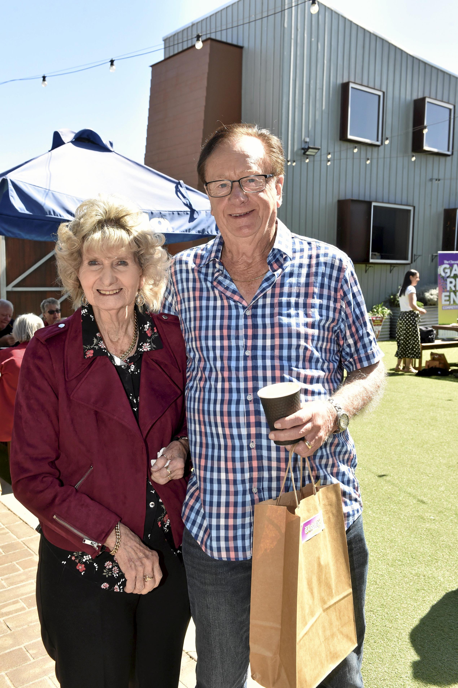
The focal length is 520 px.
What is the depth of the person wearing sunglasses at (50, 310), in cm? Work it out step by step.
Endpoints: (50, 297), (50, 325)
Physical span ≈ 33.3 cm
Span in pixels = 325 − 297 = 28 px
Distance = focal length × physical span / span in pixels = 520 × 33.3 / 28 = 618.4 cm
